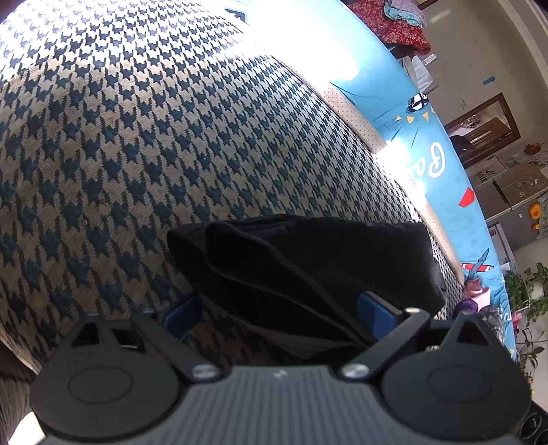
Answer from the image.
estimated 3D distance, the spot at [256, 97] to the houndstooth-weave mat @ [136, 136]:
177 mm
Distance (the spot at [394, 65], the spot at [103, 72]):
508 mm
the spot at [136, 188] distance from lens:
153 mm
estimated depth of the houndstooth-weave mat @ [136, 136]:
163 mm
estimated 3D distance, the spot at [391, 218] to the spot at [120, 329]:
447 mm
